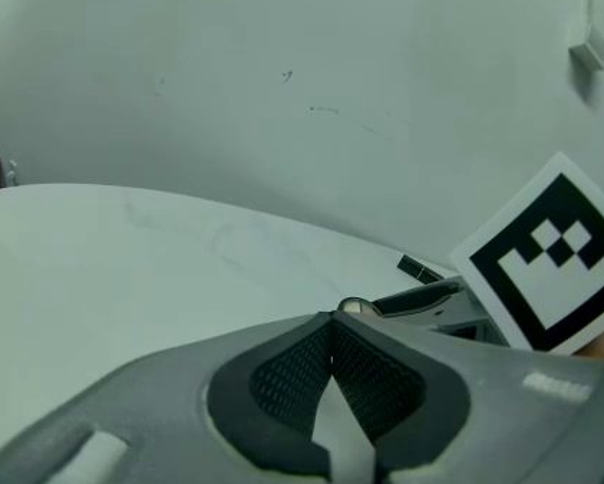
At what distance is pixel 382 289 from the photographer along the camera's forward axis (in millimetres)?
267

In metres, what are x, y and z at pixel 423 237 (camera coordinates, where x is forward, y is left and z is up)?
(0.362, -0.224, 0.003)

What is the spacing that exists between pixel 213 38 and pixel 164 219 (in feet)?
1.049

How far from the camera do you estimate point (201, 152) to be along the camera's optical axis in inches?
14.38

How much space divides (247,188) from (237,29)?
28.2cm

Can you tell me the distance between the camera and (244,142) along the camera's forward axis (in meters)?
0.344

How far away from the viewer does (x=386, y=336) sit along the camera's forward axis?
80 mm

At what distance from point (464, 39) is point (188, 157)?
534mm

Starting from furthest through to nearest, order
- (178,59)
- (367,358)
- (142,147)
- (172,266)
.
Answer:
(142,147) → (178,59) → (172,266) → (367,358)

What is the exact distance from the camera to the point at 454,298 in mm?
118

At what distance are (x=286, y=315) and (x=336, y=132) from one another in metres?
0.274

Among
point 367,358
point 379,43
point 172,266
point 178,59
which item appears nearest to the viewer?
point 367,358

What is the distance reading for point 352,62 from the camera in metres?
0.257

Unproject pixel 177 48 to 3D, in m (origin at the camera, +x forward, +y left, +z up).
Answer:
(0.285, 0.250, 0.342)

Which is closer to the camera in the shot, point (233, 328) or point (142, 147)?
point (233, 328)

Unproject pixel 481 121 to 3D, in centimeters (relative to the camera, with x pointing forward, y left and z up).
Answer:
(25.1, -29.9, 19.6)

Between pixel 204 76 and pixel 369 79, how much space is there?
28.6 centimetres

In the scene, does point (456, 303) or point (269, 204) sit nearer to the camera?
point (456, 303)

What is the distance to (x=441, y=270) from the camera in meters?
0.362

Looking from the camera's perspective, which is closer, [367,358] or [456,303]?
[367,358]

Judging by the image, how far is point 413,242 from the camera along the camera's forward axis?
0.369m

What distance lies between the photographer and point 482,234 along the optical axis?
70 mm

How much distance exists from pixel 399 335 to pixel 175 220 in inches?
10.31
